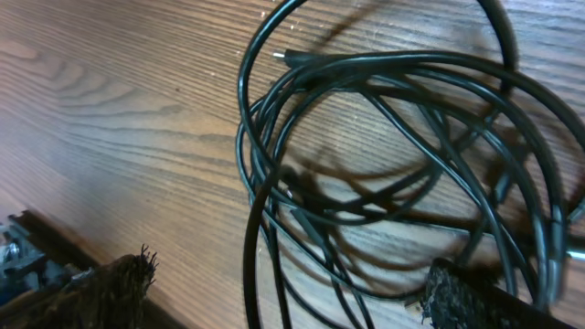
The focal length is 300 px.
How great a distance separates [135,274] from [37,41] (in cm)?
30.4

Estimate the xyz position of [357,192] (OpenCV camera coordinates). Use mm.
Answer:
(39, 17, 170)

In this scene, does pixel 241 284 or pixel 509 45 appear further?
pixel 241 284

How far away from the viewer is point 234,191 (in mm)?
211

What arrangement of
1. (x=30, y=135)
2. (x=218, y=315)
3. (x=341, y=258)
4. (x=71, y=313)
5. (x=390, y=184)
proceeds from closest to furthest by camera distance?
(x=71, y=313) → (x=390, y=184) → (x=341, y=258) → (x=218, y=315) → (x=30, y=135)

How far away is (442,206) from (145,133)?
21.8cm

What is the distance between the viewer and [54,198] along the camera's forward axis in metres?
0.332

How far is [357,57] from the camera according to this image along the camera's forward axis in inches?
5.60

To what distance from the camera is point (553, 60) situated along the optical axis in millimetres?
119

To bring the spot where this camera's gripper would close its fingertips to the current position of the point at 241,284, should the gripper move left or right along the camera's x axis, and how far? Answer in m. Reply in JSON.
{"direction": "left", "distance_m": 0.037}

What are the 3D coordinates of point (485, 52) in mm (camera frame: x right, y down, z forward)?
(86, -48, 128)

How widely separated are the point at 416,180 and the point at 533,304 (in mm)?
75

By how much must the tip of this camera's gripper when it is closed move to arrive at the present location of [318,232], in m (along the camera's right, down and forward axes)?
(0.018, 0.008, 0.088)

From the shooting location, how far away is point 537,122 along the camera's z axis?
126 millimetres

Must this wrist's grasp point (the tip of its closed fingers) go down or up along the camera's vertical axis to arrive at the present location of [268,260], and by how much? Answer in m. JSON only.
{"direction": "down", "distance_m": 0.034}

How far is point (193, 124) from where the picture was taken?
21.3 cm

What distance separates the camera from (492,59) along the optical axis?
0.420ft

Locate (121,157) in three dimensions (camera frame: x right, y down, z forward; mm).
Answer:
(-149, -5, 260)

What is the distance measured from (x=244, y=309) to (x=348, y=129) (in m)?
0.167

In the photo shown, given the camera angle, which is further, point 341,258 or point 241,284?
point 241,284

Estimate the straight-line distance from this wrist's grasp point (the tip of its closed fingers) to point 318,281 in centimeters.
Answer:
11.3

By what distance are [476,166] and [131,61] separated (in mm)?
241

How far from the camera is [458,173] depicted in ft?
0.457

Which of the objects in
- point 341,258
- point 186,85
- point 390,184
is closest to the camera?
point 390,184

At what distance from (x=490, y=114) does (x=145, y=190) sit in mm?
251

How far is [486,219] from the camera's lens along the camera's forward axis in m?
0.139

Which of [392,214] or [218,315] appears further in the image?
[218,315]
